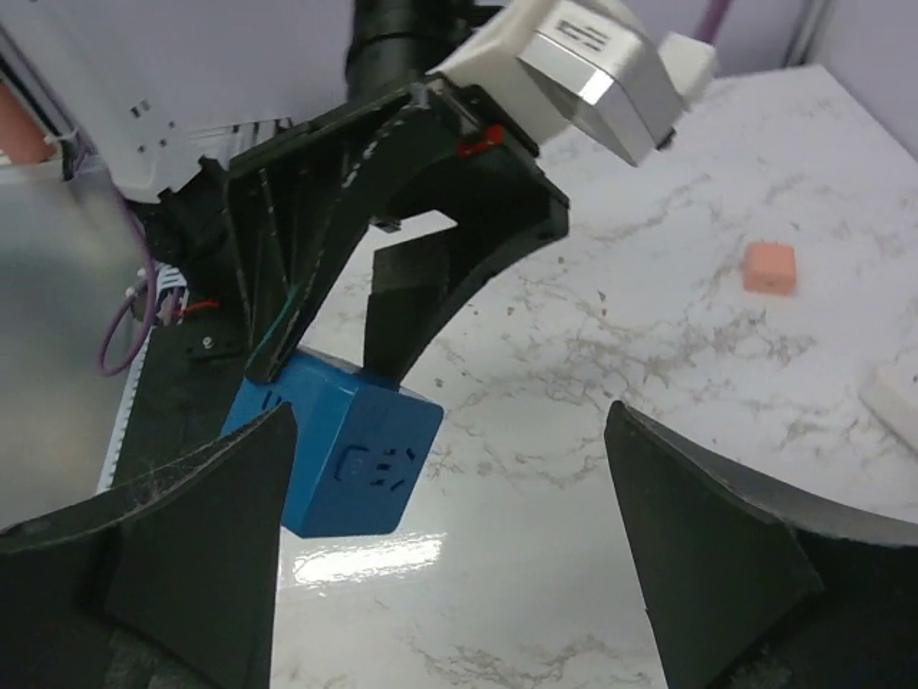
### Which direction, left or right, is a sideways-moving arm going if it passes over the blue plug near (365, 431) before the power strip near (891, 391)? Answer in JSON.
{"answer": "right"}

### If you numbered the blue plug near (365, 431) and the power strip near (891, 391) from left to right, which would get number 1: the power strip near (891, 391) or the blue plug near (365, 431)? Answer in JSON.
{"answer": "the blue plug"}

### Assuming identical actual sizes, which would cover more pixels: the blue plug near (365, 431) or the power strip near (891, 391)? Answer in JSON.
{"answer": "the blue plug"}

### With fake shallow focus locked on the nearest part of the scene, which of the power strip near (891, 391) or the blue plug near (365, 431) would look softer? Answer in JSON.
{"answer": "the power strip"}

